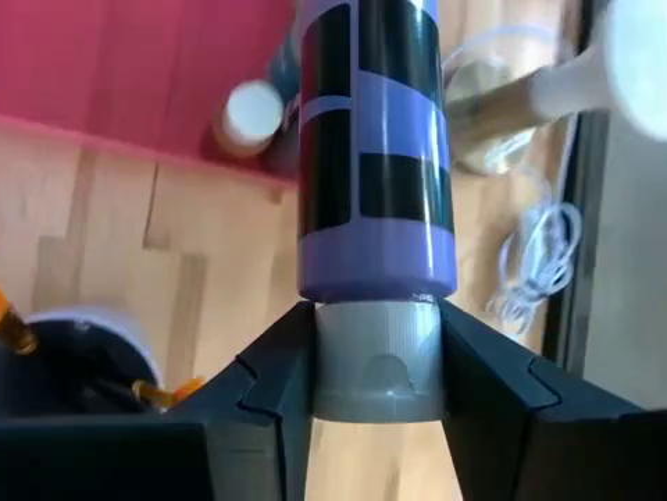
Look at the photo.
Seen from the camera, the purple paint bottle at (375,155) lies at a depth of 0.086m.
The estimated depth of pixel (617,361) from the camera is 1.749m.
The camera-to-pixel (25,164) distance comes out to 0.267m.
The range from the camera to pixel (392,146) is 0.086m.
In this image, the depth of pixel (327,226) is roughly 0.086m.
